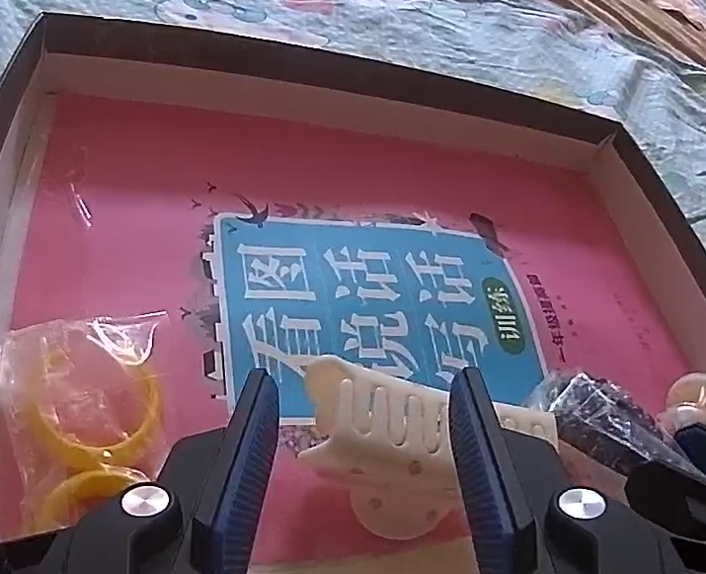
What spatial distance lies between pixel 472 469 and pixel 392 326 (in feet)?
0.391

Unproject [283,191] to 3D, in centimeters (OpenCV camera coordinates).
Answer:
(-2.8, -3.8, 23.9)

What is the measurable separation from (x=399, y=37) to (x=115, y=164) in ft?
0.715

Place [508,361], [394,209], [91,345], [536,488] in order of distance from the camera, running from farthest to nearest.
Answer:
[394,209]
[508,361]
[91,345]
[536,488]

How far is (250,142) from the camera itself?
0.815ft

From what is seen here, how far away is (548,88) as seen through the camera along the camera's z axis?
38.8cm

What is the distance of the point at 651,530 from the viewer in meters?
0.070

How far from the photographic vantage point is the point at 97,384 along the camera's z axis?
0.148 metres

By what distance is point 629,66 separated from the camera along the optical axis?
1.522 ft

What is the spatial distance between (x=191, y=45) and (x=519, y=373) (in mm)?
185

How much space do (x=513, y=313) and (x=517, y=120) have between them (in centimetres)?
11.6

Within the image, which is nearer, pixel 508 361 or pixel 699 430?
pixel 699 430

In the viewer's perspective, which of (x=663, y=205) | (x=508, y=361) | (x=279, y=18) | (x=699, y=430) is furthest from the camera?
(x=279, y=18)

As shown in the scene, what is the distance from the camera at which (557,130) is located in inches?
12.12

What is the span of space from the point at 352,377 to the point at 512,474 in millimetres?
69

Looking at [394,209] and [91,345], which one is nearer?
[91,345]

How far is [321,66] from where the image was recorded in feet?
0.830

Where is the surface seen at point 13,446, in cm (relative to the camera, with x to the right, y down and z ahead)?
(-8.4, 4.1, 13.1)

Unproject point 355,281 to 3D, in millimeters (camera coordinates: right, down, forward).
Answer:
(1, -2, 220)

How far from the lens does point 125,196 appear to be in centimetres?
20.9

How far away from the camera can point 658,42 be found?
577 millimetres

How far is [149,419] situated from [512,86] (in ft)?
1.047
